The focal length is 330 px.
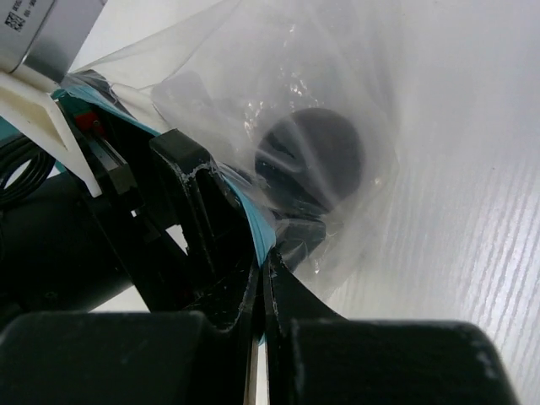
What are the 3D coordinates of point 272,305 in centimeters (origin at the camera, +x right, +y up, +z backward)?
(0.1, -2.5, -8.1)

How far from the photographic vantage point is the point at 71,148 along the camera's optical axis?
0.355 ft

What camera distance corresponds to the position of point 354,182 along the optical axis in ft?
0.691

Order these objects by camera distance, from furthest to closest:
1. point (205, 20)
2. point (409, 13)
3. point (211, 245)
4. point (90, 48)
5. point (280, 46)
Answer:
point (90, 48)
point (205, 20)
point (280, 46)
point (409, 13)
point (211, 245)

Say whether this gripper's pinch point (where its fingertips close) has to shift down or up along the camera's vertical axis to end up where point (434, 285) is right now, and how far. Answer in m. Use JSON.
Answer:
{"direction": "down", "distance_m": 0.028}

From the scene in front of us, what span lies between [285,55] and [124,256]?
174 millimetres

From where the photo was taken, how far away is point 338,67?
0.690ft

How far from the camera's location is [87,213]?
0.122 meters

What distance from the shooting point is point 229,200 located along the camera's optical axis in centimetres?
11.0

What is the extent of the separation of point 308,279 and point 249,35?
0.179 metres

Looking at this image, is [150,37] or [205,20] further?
[150,37]

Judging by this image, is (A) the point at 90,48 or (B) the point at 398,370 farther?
(A) the point at 90,48

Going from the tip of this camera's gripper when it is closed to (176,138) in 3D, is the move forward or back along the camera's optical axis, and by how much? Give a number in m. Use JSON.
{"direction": "back", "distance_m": 0.049}

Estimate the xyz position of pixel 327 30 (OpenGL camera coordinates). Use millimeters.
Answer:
(37, 113, -213)

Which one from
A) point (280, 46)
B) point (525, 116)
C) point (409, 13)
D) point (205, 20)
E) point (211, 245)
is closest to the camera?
point (211, 245)

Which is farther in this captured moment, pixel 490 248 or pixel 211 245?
pixel 490 248

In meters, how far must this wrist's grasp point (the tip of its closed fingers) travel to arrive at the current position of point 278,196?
0.084

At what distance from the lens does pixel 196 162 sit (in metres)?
0.095

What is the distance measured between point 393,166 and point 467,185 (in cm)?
4.1

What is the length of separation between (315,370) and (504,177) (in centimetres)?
19.4

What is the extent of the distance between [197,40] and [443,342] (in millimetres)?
277

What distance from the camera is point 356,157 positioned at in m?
0.208

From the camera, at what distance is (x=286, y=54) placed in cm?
22.5

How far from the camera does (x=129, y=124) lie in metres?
0.131

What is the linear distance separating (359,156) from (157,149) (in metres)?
0.142

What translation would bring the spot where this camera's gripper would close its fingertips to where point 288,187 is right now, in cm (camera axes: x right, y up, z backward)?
(1.6, 3.2, -7.7)

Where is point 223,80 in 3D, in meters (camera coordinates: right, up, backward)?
(-0.035, 0.094, -0.248)
